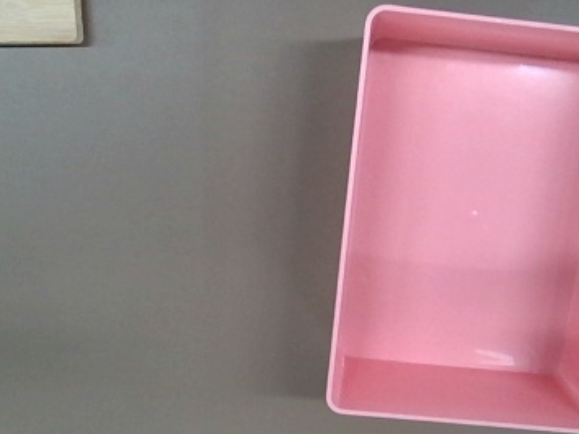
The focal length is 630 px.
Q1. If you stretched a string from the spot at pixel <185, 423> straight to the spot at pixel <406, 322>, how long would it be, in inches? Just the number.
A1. 10

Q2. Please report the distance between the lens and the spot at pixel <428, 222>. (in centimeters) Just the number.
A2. 58

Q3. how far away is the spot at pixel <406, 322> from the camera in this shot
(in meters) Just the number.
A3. 0.59

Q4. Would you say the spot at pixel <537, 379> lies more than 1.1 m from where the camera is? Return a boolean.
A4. false

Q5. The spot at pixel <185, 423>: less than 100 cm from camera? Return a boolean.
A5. true

